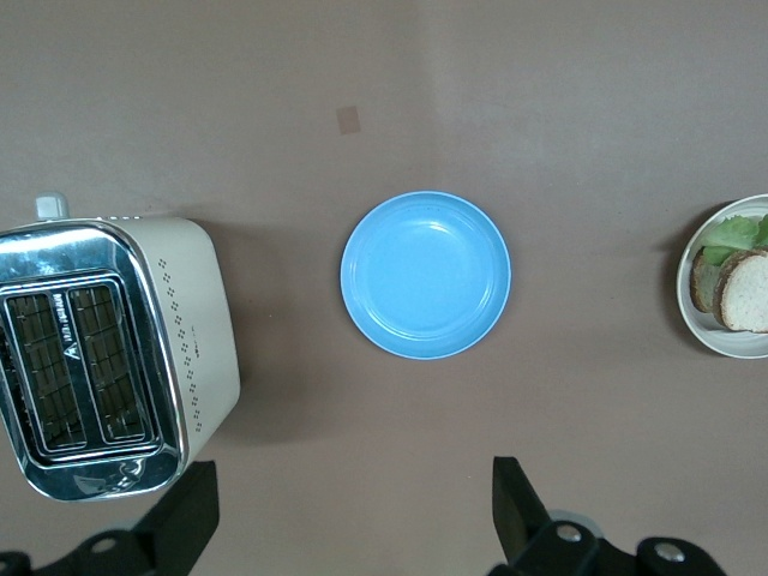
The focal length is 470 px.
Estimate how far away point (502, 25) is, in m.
0.516
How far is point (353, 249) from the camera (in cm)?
53.8
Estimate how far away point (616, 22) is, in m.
0.517
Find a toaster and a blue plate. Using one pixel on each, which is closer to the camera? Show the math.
Toaster: at (121, 377), depth ≈ 41.7 cm
Blue plate: at (425, 261), depth ≈ 55.2 cm
Depths: 41.7 < 55.2
Closer: toaster
